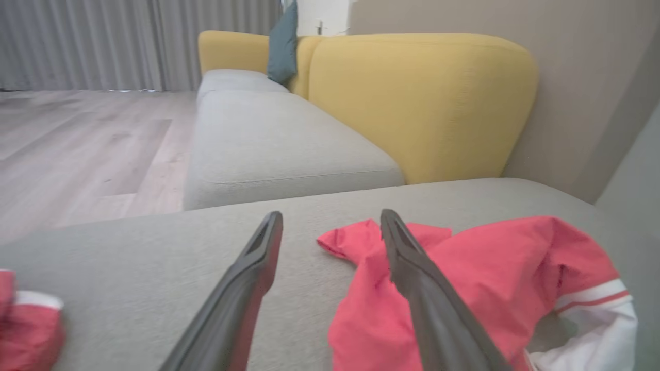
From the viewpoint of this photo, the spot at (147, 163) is 1308mm away.
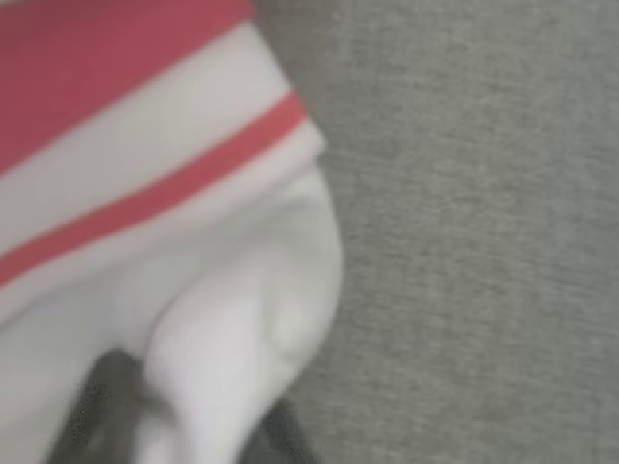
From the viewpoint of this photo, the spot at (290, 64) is 109mm away.
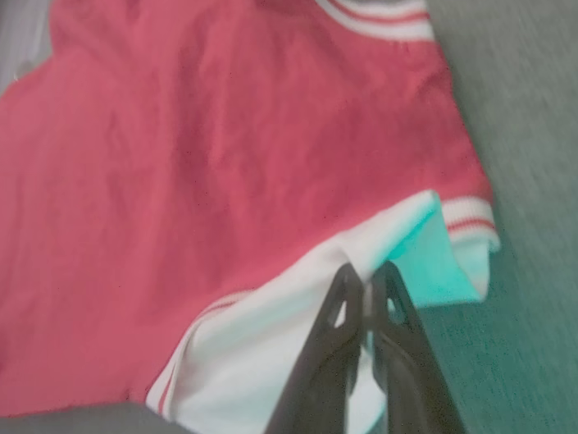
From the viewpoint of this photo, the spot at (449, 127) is 134mm away.
